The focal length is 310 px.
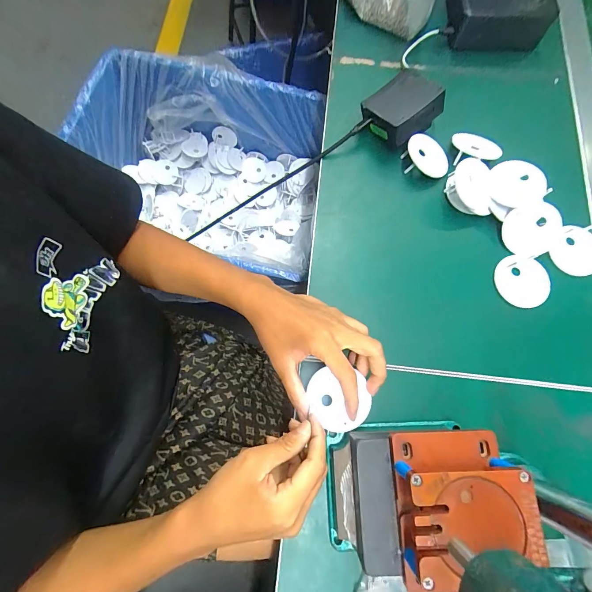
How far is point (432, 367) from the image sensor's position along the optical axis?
0.35 metres

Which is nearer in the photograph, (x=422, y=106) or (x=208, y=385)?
(x=422, y=106)

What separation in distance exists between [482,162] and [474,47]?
18.5cm

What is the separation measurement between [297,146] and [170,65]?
0.29 m

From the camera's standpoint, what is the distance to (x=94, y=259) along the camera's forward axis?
0.869ft

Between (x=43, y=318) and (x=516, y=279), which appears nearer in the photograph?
(x=43, y=318)

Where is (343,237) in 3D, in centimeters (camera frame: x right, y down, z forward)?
(6.0, -7.4, 39.3)

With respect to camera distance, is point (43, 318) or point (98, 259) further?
point (98, 259)

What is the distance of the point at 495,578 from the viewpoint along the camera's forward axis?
0.14 meters

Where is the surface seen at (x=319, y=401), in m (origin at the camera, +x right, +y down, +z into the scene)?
(0.023, 0.105, 0.310)

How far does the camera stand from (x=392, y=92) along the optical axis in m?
0.38

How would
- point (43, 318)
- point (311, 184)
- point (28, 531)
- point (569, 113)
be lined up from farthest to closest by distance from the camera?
point (311, 184), point (569, 113), point (28, 531), point (43, 318)

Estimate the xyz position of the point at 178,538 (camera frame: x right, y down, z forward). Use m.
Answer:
(-0.095, 0.196, 0.253)

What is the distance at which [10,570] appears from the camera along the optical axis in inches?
9.29

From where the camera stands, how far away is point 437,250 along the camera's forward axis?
386 millimetres

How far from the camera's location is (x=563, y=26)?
0.43m

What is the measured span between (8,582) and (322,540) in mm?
252

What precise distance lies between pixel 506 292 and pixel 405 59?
35.7cm

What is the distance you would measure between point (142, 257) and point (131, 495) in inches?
11.75

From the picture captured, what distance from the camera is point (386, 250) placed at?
0.39 metres

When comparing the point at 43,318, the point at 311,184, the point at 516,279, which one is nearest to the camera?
the point at 43,318

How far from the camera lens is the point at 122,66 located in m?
0.63

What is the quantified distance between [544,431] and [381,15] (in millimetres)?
560
